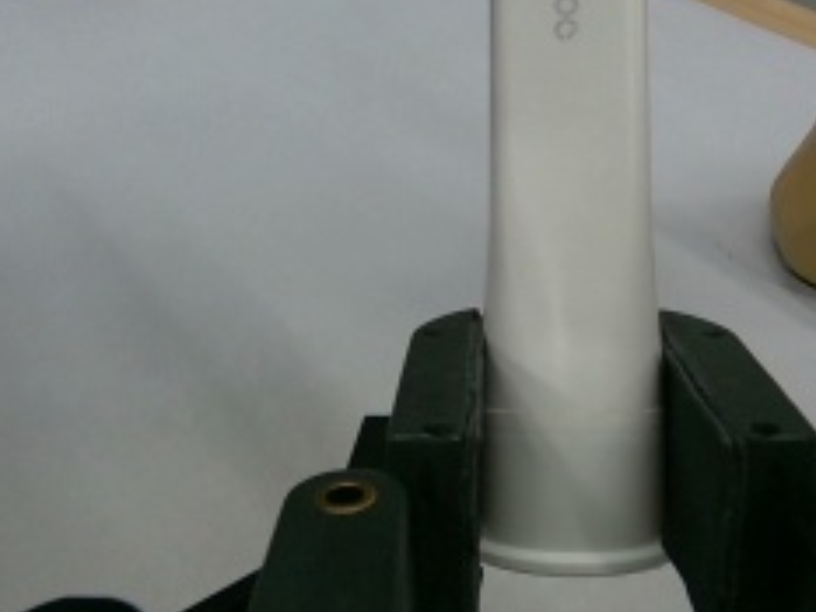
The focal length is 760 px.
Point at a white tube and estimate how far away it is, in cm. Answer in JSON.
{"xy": [569, 236], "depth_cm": 7.9}
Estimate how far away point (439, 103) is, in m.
0.336
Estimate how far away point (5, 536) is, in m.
0.179
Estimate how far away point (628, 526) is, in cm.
8.0
